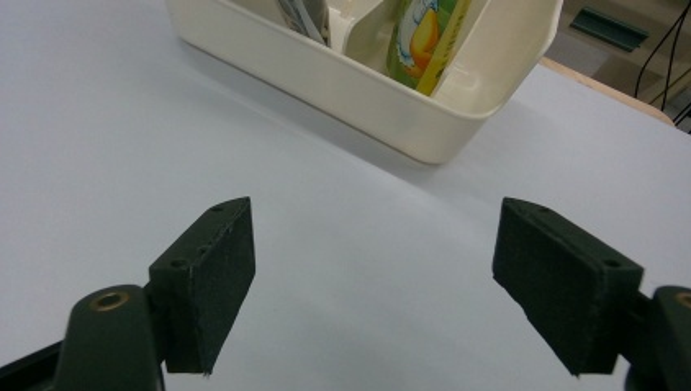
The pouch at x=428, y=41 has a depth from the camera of 17.9cm.
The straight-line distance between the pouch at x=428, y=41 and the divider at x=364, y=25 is 4.0cm.
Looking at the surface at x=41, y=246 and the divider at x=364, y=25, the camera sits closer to the surface at x=41, y=246.
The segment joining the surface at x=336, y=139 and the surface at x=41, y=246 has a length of 15.3cm.
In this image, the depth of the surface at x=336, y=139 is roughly 22.2cm.
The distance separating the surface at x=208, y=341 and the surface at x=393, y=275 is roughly 11.8cm.
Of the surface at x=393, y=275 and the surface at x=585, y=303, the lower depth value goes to the surface at x=585, y=303.
